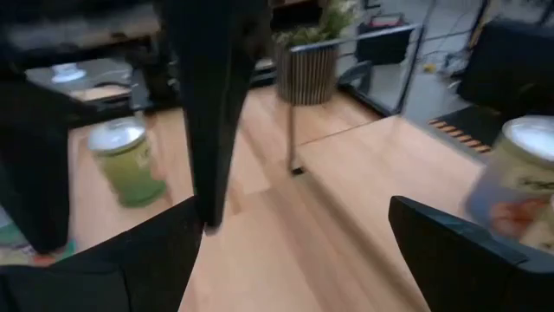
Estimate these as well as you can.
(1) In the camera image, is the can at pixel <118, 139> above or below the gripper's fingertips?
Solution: Above.
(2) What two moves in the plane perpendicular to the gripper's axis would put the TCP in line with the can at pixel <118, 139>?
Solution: 19.2cm left, 3.8cm down.
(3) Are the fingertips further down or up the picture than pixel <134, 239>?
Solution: Up.
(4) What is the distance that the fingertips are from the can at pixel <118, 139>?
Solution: 28.8cm.
